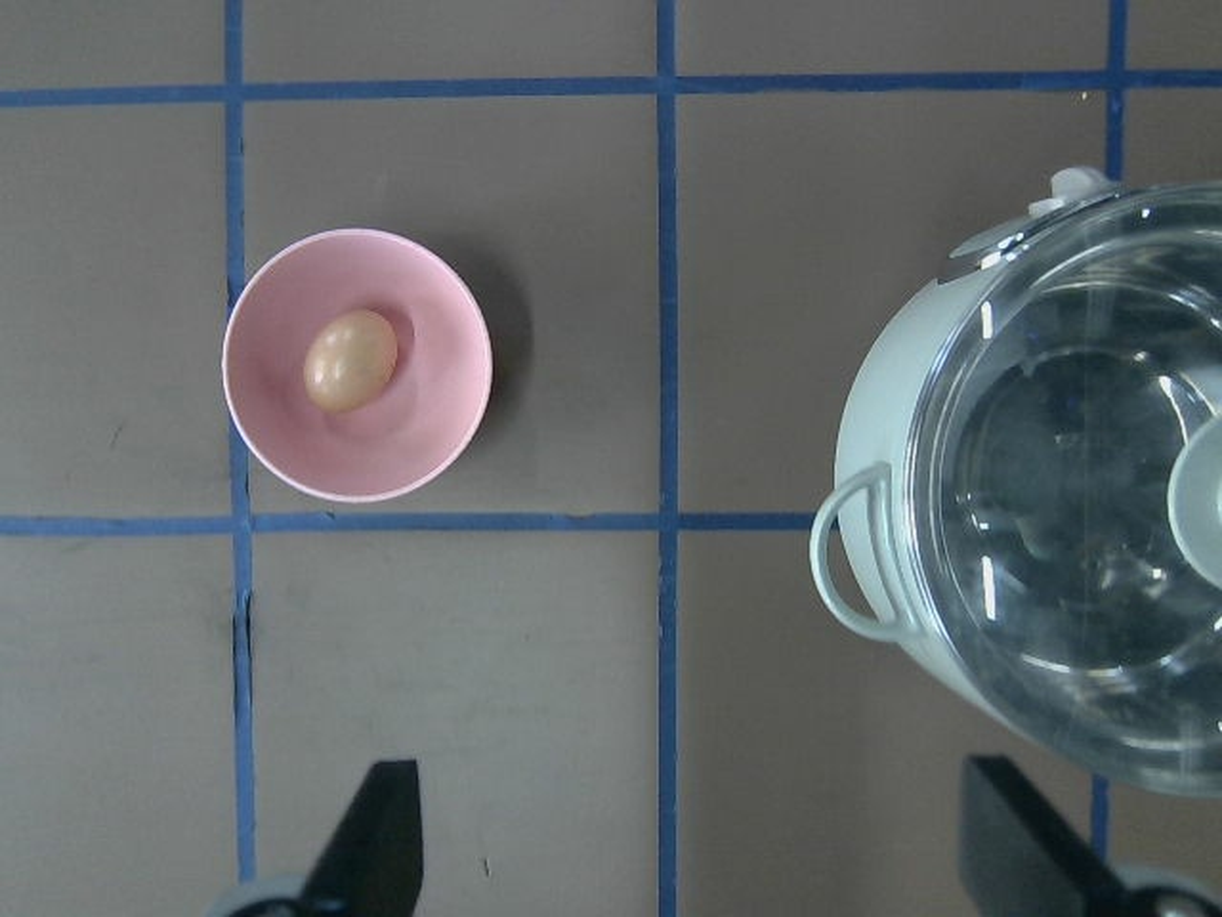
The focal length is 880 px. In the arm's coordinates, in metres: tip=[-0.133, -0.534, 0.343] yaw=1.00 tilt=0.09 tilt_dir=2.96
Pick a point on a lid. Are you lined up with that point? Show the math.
Lid: at (1066, 396)
Going straight down, the gripper lands at: (660, 552)
Gap right in the picture: about 0.203 m
Gap up in the picture: about 0.083 m
Picture right, in the arm's axes = (cos(yaw), sin(yaw)) = (cos(1.00), sin(1.00)) = (0.540, 0.841)
Picture up, in the arm's axes = (-sin(yaw), cos(yaw)) = (-0.841, 0.540)
Move = gap right * picture right + gap up * picture up = 0.203 * (0.540, 0.841) + 0.083 * (-0.841, 0.540) = (0.040, 0.216) m
Goal = tip + move = (-0.133, -0.534) + (0.040, 0.216) = (-0.093, -0.318) m
Length of the move = sqrt(0.040^2 + 0.216^2) = 0.220 m
Lined up (within 0.02 m)? 0.220 >= 0.02, so no
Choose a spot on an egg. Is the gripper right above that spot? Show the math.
Egg: at (354, 352)
Going straight down, the gripper lands at: (660, 552)
Gap right in the picture: about -0.160 m
Gap up in the picture: about 0.109 m
Picture right, in the arm's axes = (cos(yaw), sin(yaw)) = (cos(1.00), sin(1.00)) = (0.540, 0.841)
Picture up, in the arm's axes = (-sin(yaw), cos(yaw)) = (-0.841, 0.540)
Move = gap right * picture right + gap up * picture up = -0.160 * (0.540, 0.841) + 0.109 * (-0.841, 0.540) = (-0.178, -0.076) m
Goal = tip + move = (-0.133, -0.534) + (-0.178, -0.076) = (-0.311, -0.610) m
Length of the move = sqrt((-0.178)^2 + (-0.076)^2) = 0.194 m
Lined up (within 0.02 m)? 0.194 >= 0.02, so no
